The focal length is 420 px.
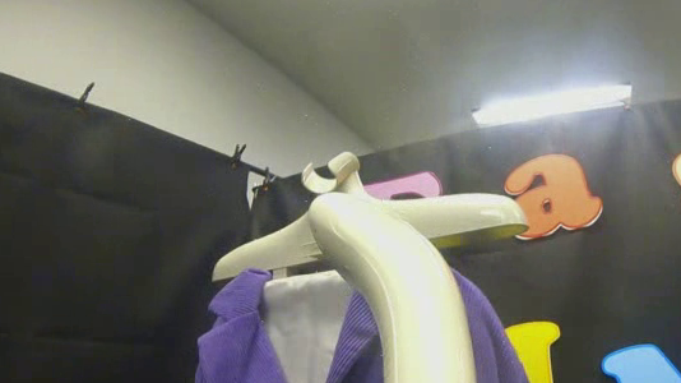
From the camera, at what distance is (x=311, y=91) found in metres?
2.737

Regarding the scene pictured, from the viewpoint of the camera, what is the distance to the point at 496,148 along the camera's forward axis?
44.26 inches

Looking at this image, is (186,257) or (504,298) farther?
(186,257)

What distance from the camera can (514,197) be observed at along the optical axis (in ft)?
3.231

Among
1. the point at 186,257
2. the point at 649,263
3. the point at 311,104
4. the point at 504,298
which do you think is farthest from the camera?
the point at 311,104

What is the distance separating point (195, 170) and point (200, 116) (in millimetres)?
574

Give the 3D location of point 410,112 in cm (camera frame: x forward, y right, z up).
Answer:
(297.3, 47.4, 66.3)

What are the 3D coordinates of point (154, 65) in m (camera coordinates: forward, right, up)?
(1.611, -0.816, 0.656)

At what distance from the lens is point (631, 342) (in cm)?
58.9

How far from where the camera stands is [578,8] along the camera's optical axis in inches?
72.36

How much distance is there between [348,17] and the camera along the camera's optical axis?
2.126 metres

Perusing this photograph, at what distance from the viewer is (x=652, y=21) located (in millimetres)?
1733

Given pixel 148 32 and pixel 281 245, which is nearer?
pixel 281 245

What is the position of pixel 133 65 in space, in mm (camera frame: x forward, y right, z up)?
(1495, -865, 631)

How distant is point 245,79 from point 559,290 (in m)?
1.959

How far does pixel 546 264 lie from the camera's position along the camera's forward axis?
2.665 feet

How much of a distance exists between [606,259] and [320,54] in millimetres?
2122

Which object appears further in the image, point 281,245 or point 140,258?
point 140,258

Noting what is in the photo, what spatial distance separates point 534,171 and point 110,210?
109.9cm

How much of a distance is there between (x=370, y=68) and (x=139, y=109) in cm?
149.0

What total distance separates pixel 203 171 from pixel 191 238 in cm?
29.1

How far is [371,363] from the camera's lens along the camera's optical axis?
0.300 m

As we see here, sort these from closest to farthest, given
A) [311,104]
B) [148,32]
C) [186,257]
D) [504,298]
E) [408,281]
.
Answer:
[408,281]
[504,298]
[186,257]
[148,32]
[311,104]
